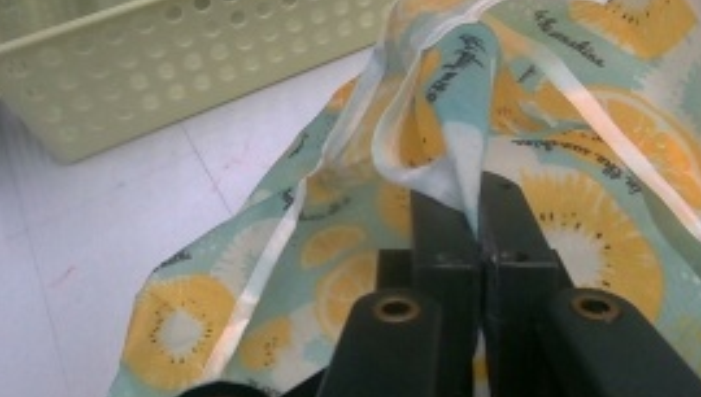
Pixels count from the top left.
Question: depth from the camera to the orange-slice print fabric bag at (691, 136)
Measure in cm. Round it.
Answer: 18 centimetres

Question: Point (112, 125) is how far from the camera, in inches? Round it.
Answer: 13 inches

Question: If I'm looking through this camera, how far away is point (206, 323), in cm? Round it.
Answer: 22 centimetres

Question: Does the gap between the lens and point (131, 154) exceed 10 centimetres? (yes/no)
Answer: yes

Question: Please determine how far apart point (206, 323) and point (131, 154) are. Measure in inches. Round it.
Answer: 6 inches

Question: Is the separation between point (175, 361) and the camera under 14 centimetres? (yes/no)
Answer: no

